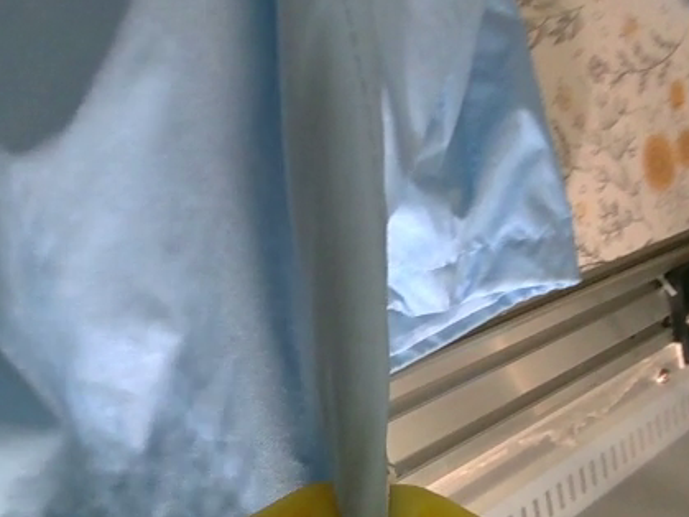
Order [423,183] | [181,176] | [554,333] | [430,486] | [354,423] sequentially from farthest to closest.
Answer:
[554,333]
[430,486]
[423,183]
[181,176]
[354,423]

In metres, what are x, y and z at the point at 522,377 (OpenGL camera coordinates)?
(0.099, -0.067, -0.353)

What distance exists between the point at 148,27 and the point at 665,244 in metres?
0.379

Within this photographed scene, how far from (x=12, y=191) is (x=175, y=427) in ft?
0.283

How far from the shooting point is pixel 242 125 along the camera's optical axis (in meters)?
0.200

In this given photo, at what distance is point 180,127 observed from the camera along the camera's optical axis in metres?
0.196

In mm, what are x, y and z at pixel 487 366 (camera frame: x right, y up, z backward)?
(76, -58, -337)

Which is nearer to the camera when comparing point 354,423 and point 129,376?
point 354,423

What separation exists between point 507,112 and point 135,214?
174 mm

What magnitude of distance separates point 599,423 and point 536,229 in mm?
162

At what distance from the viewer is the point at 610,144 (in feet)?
1.325

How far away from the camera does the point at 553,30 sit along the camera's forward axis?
375 millimetres

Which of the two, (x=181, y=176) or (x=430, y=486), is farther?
(x=430, y=486)

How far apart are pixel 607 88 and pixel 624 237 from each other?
3.76 inches

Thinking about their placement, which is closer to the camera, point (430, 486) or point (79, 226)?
point (79, 226)

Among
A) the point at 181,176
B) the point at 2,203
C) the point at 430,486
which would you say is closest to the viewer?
the point at 2,203

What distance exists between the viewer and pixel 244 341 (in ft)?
0.684

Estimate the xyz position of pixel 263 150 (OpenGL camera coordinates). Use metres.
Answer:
(-0.025, 0.033, -0.203)

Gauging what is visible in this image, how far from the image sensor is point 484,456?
334 millimetres

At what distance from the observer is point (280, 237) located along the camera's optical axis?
0.206m

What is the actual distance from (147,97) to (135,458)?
11.1 cm

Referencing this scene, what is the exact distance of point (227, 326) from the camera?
20.7 cm

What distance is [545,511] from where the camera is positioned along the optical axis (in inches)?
14.20
